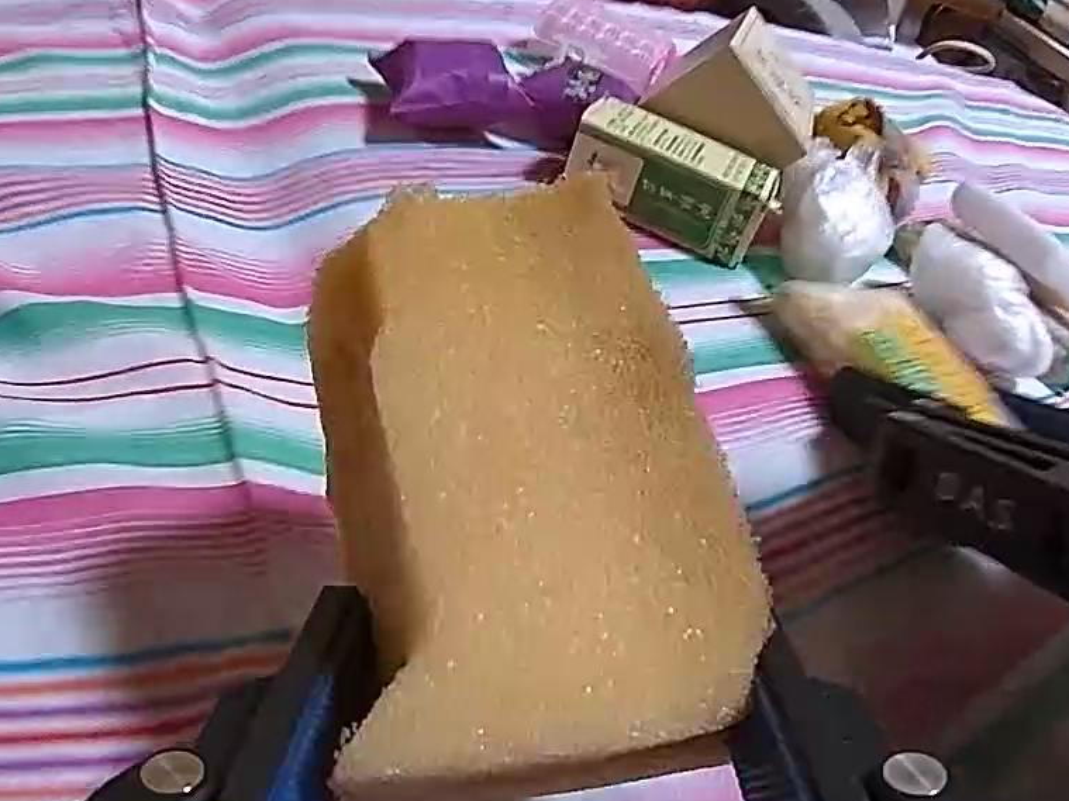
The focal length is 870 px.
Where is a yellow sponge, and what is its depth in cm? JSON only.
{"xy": [547, 545], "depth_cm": 9.3}
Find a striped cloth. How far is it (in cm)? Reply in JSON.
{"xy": [47, 507], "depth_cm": 15.4}
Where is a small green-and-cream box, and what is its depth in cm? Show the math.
Pixel: (703, 196)
Endpoints: (578, 133), (759, 223)
Span in the image = √((759 − 578)² + (223 − 133)²) = 202 px
Physical span ≈ 6.9 cm
Depth = focal length × physical span / span in the image = 870 × 6.9 / 202 = 29.7 cm
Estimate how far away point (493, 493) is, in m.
0.093
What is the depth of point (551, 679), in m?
0.088
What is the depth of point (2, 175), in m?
0.232
